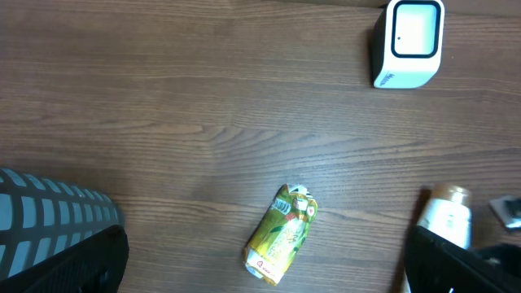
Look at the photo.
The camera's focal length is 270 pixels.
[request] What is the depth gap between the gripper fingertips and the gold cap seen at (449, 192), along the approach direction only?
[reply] Something like 25.0 centimeters.
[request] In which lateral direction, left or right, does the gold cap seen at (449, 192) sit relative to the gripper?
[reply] I'd say right.
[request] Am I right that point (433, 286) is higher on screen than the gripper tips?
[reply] No.
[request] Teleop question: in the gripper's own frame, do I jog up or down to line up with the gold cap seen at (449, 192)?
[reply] The gripper should go down.
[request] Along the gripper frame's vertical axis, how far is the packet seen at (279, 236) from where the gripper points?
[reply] The gripper should go 19.7 centimeters down.
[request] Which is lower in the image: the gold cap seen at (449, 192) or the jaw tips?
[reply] The jaw tips are lower in the image.
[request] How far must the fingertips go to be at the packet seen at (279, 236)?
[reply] 28.3 centimeters, roughly.
